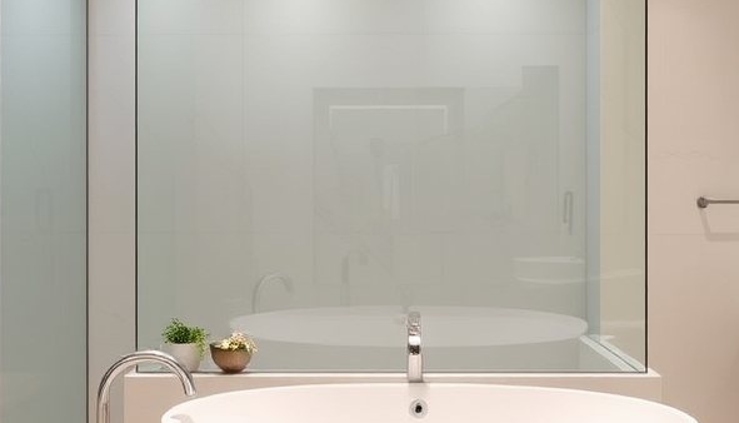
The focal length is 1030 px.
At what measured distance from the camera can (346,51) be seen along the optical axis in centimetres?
390

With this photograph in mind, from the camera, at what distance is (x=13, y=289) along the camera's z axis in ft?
13.0

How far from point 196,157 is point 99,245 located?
141 cm

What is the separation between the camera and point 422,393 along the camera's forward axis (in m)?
3.82

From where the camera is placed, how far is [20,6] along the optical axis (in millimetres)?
4075

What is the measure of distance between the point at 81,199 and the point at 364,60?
5.90 ft

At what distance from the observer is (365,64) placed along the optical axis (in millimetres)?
3902

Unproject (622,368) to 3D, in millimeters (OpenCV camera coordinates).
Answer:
(958, 596, 3949)

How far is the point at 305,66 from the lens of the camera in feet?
12.8

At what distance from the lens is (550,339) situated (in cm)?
394

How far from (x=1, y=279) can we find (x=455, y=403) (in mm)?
1751

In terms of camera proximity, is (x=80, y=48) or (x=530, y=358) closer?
(x=530, y=358)

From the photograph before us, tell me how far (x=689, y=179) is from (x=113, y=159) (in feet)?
9.08

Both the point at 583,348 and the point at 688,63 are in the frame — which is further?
the point at 688,63

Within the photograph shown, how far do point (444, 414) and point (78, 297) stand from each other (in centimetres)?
198

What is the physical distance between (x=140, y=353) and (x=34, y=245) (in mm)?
1085

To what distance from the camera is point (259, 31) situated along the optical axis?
12.8 ft

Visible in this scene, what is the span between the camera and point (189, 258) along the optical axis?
3938 millimetres

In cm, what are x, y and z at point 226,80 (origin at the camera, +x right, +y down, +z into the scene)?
(-54, -50, 391)

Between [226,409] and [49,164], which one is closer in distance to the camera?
[226,409]

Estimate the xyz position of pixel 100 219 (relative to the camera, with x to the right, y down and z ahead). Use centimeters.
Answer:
(-133, 4, 508)
